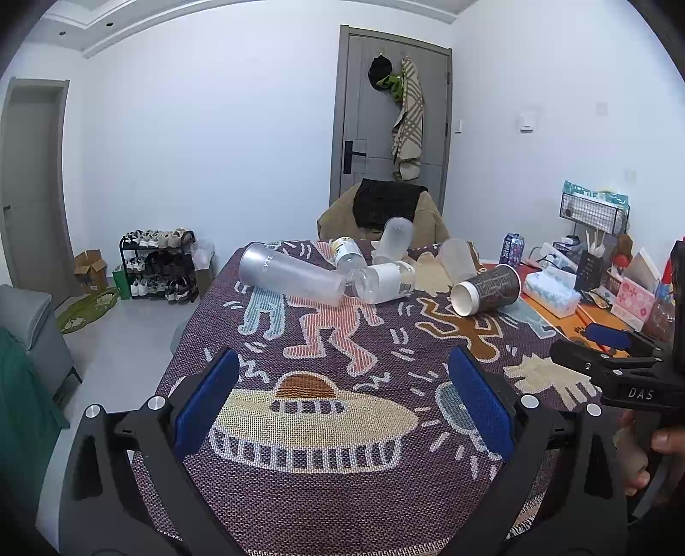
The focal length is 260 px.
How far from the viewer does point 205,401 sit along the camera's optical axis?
7.7 cm

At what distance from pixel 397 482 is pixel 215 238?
2.00 meters

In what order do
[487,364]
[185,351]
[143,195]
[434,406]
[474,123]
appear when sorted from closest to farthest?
[434,406] → [185,351] → [487,364] → [474,123] → [143,195]

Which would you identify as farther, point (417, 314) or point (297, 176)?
point (297, 176)

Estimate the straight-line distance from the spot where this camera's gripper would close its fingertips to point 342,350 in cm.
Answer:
23.6

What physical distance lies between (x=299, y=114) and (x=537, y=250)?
163.9cm

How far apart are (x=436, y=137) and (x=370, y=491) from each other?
2119 millimetres

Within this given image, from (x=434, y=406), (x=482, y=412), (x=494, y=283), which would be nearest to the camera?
(x=482, y=412)

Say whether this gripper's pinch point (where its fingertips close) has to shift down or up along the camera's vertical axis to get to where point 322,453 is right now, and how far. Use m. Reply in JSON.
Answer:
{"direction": "down", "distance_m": 0.137}

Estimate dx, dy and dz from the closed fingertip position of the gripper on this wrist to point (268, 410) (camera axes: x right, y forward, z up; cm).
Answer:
(-7.8, 11.5, -11.1)

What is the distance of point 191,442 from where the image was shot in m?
0.06

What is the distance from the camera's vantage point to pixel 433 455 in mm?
205

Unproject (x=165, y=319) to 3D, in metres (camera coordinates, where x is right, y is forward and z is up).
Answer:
(-1.254, 1.536, -0.324)

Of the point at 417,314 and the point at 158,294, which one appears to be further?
the point at 158,294

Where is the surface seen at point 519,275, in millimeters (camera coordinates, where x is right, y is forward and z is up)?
(527, 658, -4)

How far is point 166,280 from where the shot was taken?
169.9cm

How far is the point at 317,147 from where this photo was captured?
5.526 ft

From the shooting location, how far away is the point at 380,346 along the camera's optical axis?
1.210 ft

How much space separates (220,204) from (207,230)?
0.23 metres

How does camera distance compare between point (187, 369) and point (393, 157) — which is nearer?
point (187, 369)

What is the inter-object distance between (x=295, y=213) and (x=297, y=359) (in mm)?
1653

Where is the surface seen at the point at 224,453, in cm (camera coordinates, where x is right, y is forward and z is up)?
(-11.3, 19.0, -17.2)

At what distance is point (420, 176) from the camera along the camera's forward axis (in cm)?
185.1

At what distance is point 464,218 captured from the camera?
168.6cm

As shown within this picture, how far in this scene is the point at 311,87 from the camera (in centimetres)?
148.4

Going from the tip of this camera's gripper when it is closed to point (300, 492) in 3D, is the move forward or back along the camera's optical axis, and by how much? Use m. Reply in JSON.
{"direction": "forward", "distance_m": 0.037}

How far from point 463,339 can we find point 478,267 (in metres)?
0.36
